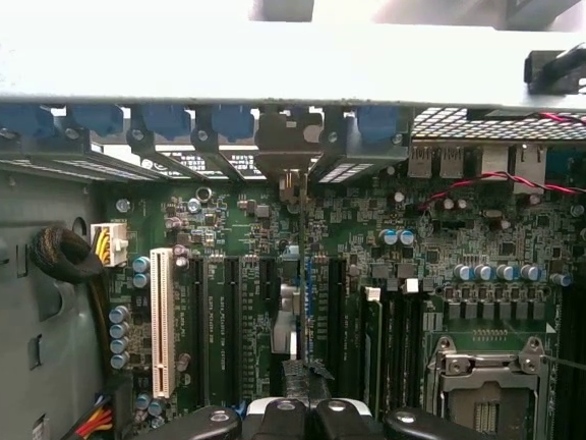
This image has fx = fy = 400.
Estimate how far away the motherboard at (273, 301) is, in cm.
24.2
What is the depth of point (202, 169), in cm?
19.0
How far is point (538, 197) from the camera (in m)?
0.235
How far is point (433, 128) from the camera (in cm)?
18.0
